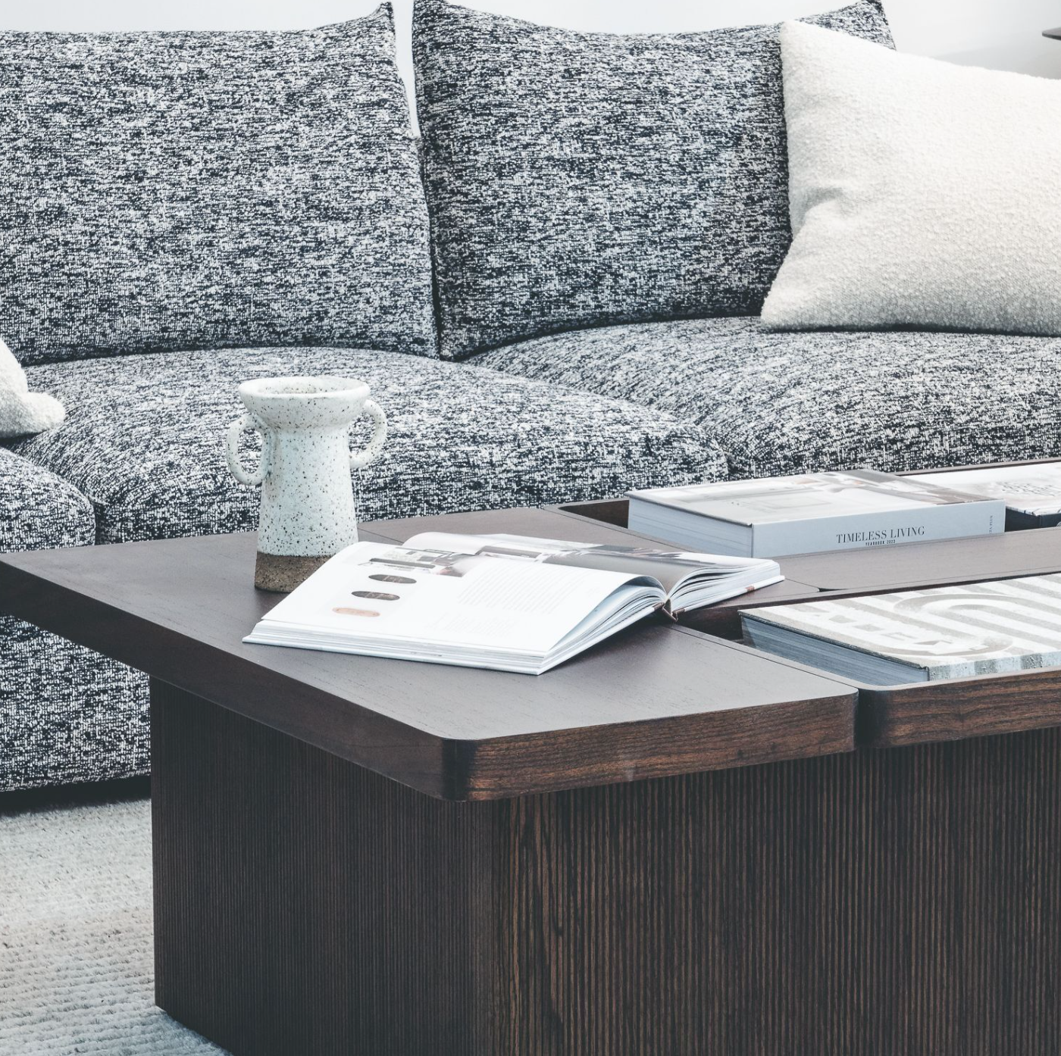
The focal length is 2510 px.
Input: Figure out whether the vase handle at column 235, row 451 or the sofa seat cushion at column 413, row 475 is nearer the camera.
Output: The vase handle.
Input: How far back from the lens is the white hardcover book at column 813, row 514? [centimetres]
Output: About 240 centimetres.
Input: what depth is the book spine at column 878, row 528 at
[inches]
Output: About 94 inches.
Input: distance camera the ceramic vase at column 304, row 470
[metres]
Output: About 2.20 metres.
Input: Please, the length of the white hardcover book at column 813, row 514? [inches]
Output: About 14 inches.
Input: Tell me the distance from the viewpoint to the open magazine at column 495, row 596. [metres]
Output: About 2.05 metres.
